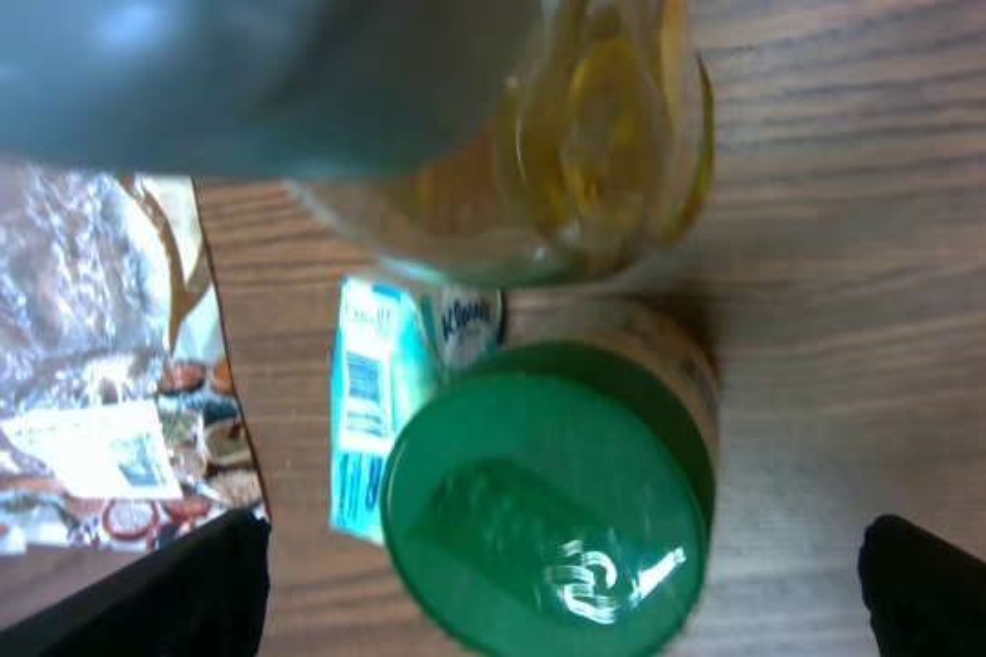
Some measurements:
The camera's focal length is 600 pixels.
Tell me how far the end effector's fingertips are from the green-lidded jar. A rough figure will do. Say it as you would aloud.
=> Two centimetres.
